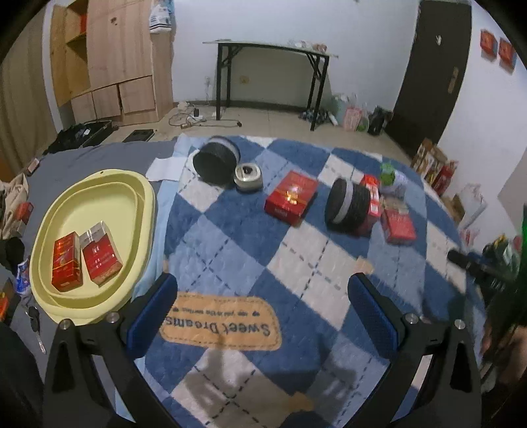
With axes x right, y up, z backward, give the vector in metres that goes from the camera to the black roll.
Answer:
(0.114, 0.014, -0.257)
